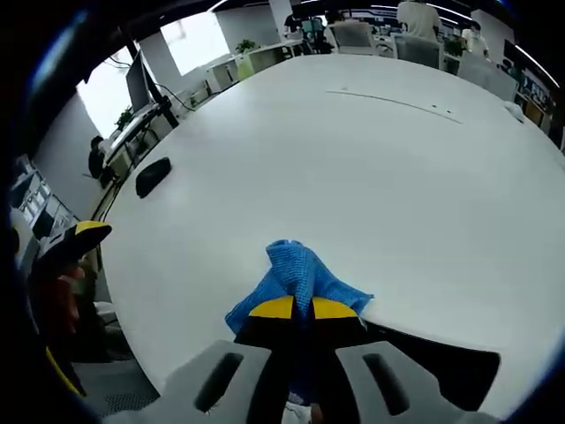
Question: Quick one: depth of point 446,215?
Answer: 14.0 centimetres

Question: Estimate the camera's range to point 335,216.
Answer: 17.1 centimetres

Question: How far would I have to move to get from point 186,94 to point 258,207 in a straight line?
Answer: 454.8 centimetres

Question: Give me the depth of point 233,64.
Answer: 285.3 centimetres

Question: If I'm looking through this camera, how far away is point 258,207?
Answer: 20.0 centimetres

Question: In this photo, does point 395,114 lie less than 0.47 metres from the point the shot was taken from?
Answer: yes

